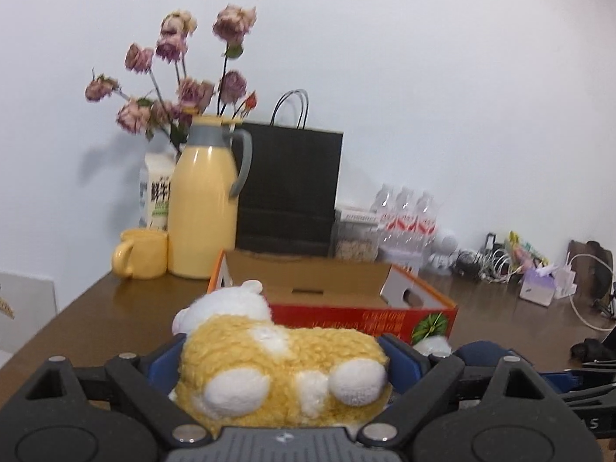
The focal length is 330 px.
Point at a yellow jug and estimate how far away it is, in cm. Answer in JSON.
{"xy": [206, 183], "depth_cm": 57.7}
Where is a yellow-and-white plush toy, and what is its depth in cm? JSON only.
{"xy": [247, 370], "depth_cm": 10.8}
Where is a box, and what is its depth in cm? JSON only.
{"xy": [412, 312], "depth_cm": 38.9}
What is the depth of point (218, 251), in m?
0.62
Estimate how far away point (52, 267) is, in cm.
84.0
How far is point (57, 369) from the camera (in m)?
0.08
